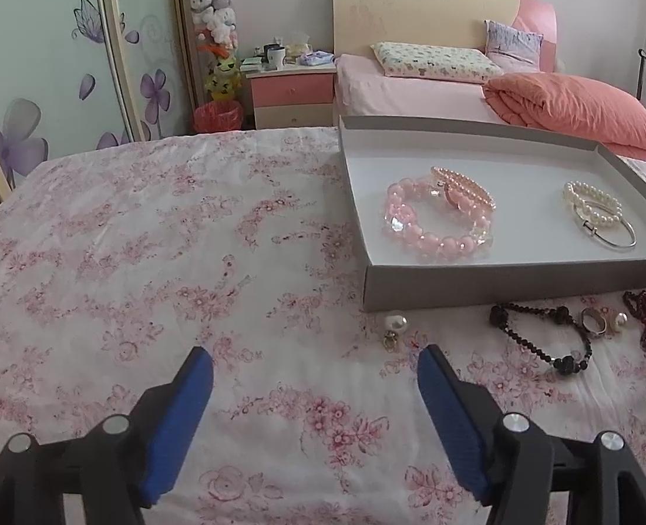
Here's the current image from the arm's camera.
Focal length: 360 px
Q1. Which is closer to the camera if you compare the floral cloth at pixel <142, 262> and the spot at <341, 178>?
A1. The floral cloth at pixel <142, 262>, I think.

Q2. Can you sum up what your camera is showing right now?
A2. My gripper is over a floral-patterned cloth with jewellery lying on it and in a shallow grey box, with a bed and a pink and cream nightstand in the background.

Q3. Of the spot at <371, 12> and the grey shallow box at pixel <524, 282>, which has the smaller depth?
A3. Looks like the grey shallow box at pixel <524, 282>.

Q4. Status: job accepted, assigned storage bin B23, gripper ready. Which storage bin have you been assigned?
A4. Bin B23.

